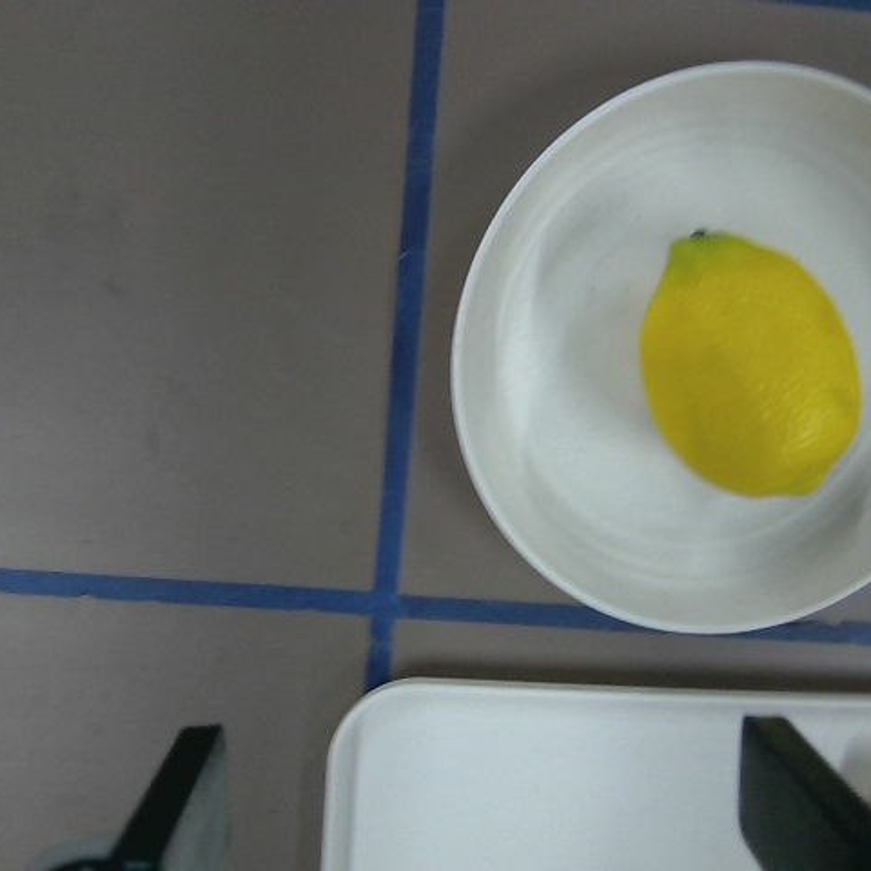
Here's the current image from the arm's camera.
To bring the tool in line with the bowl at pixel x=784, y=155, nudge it right.
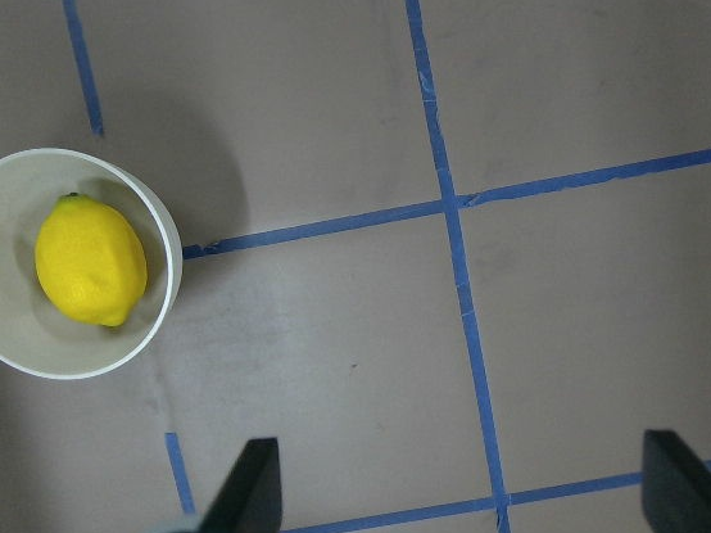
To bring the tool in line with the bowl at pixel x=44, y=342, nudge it left.
